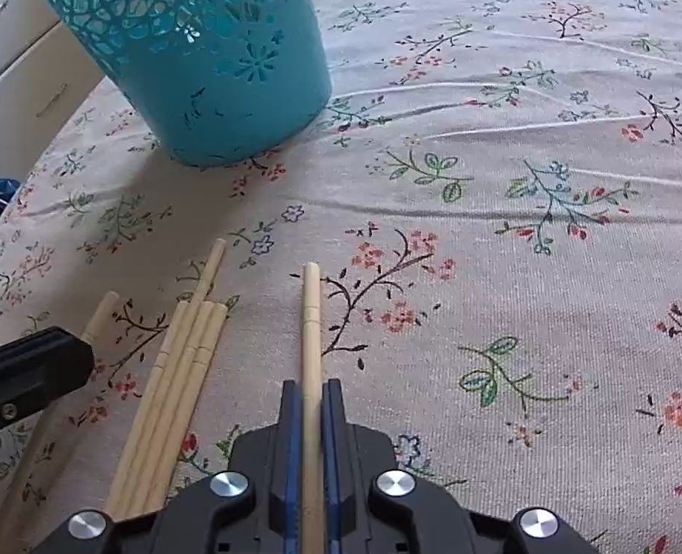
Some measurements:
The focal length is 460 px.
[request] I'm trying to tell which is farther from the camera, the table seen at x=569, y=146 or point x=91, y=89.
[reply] Point x=91, y=89 sits farther back.
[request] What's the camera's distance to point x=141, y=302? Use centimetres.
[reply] Looks like 17.7cm.
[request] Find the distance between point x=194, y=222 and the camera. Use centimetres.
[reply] The depth is 19.9cm.
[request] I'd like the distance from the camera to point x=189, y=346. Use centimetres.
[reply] Depth: 15.2cm.
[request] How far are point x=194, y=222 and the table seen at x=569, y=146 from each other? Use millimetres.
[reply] Somewhere around 166mm.
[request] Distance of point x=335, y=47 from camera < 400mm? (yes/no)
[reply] yes
